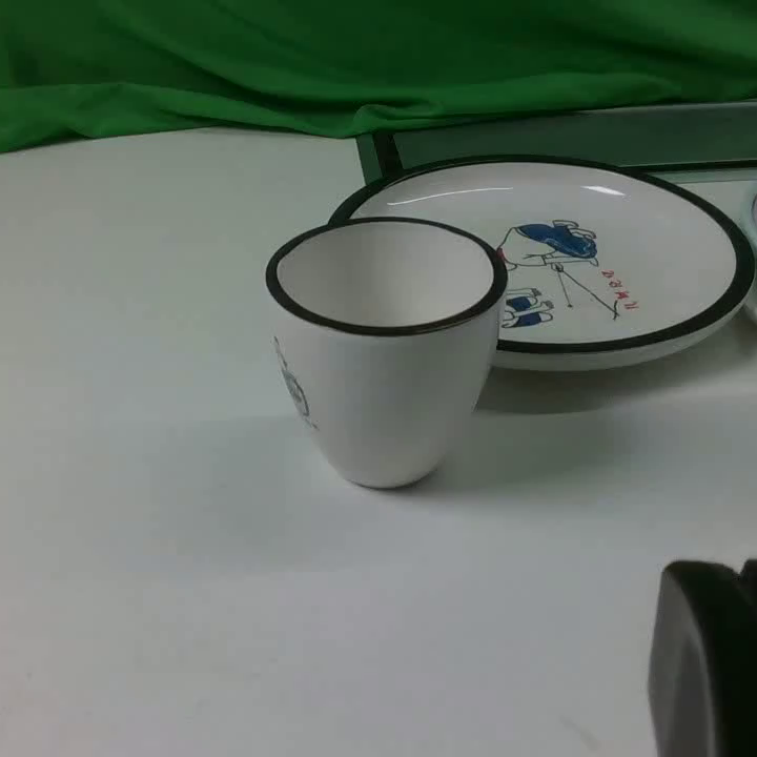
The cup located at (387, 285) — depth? Depth: 34.1 centimeters.
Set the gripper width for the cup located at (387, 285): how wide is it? About 6.9 centimeters across.
